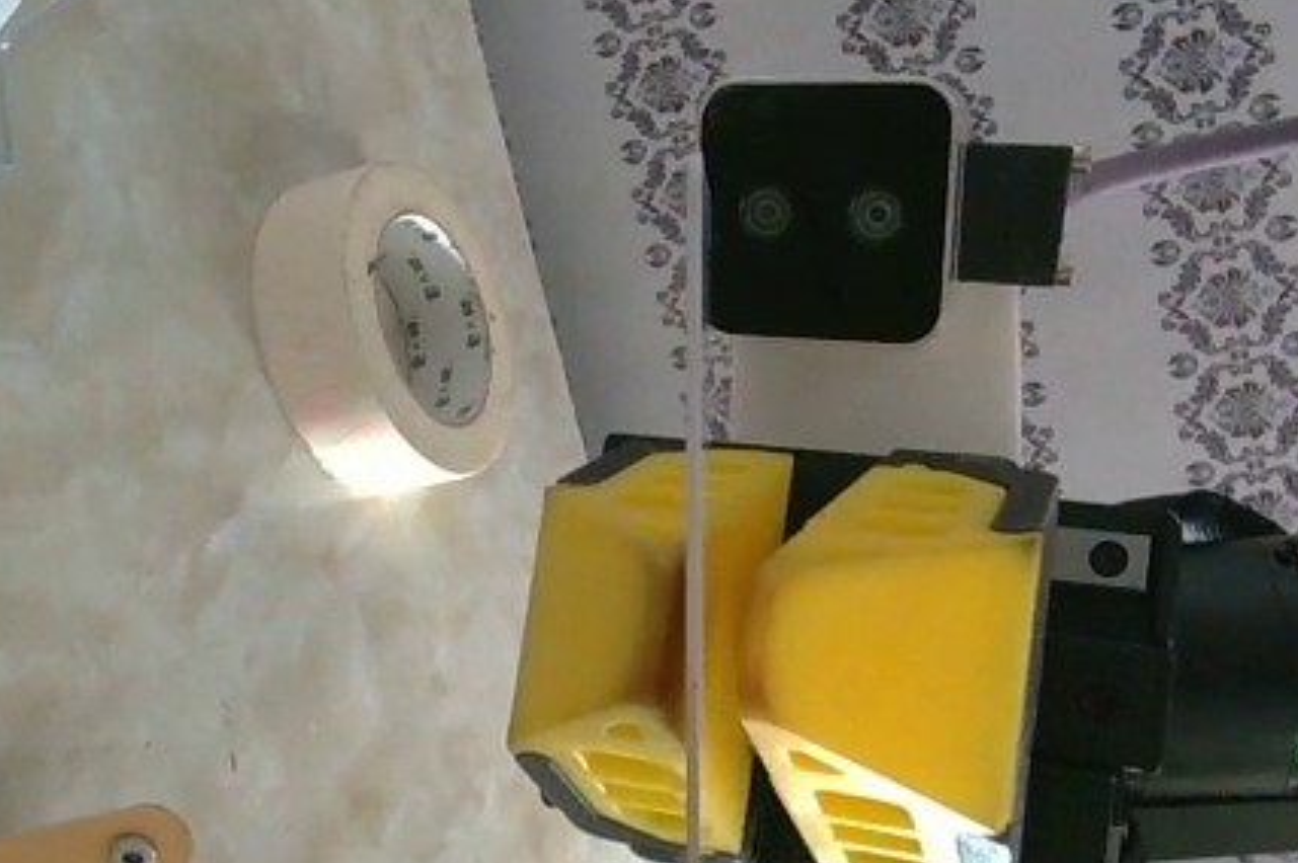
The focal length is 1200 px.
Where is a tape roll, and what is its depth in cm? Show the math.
Pixel: (338, 347)
Opposite edges: (343, 170), (423, 488)
Size in the image = sqrt((423 - 343)**2 + (488 - 170)**2) = 328 px
True size ~ 11.2 cm
Depth = focal length * true size / size in the image = 1200 * 11.2 / 328 = 41.0 cm
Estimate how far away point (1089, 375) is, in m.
0.638
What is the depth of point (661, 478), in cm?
15.8
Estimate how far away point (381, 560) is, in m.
0.441
